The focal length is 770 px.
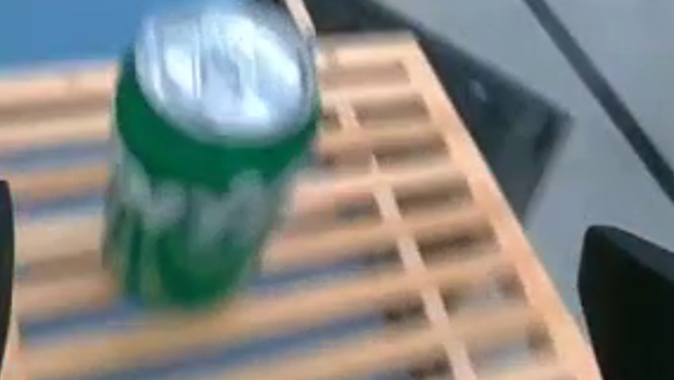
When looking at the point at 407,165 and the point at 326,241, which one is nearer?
the point at 326,241

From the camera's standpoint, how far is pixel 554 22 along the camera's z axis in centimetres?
226.2

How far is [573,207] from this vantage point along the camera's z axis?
1846mm

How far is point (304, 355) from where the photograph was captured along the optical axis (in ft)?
1.056

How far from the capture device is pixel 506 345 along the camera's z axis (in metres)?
0.362

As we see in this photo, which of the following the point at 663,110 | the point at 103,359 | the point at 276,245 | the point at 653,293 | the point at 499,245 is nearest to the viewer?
the point at 653,293

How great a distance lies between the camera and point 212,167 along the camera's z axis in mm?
231

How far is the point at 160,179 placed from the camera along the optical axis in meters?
0.239

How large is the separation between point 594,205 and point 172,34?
5.787ft

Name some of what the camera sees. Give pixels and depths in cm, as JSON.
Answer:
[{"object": "green can", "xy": [207, 157], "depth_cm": 22.8}]

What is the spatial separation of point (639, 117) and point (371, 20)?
4.050 feet

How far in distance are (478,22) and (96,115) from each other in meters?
1.931

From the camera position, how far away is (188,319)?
314 millimetres

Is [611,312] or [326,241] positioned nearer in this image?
[611,312]

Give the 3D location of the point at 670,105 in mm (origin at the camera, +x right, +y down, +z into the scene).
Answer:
(908, -236, 2176)

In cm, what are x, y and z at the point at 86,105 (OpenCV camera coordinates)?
(-12.0, -4.0, 35.8)

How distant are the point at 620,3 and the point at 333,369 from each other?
236.3 centimetres

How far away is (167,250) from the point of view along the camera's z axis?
271mm
